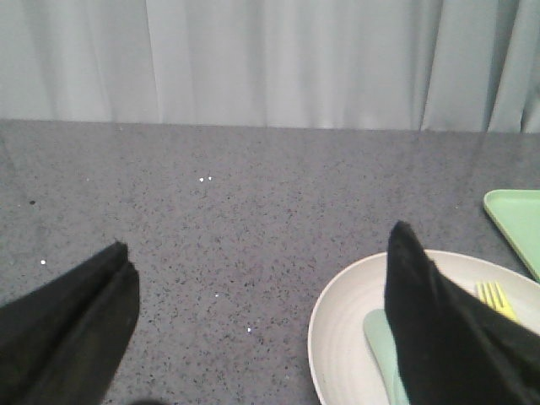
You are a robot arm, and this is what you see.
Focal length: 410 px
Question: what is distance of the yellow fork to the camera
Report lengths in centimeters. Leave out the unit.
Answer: 36.5

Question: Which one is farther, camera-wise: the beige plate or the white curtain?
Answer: white curtain

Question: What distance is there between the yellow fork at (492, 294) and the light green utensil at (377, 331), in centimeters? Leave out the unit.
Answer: 11.6

